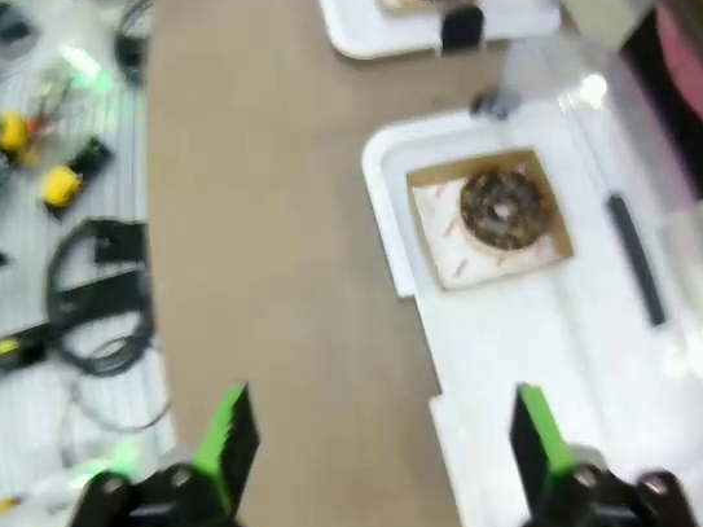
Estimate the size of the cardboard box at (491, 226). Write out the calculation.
Physical size ≈ 12.5 cm
Opposite edges: (475, 158), (503, 276)
Size in the image = √((503 - 475)² + (276 - 158)²) = 121 px
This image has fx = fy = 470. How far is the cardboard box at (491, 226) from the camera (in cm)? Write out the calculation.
Distance from the camera = focal length × physical size / size in the image = 470 × 12.5 / 121 = 48.6 cm
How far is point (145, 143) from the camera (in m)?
0.519
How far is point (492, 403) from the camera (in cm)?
42.5
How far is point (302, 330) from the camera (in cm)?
45.4
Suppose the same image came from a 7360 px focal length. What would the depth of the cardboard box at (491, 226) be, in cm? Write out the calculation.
Distance from the camera = focal length × physical size / size in the image = 7360 × 12.5 / 121 = 760.3 cm
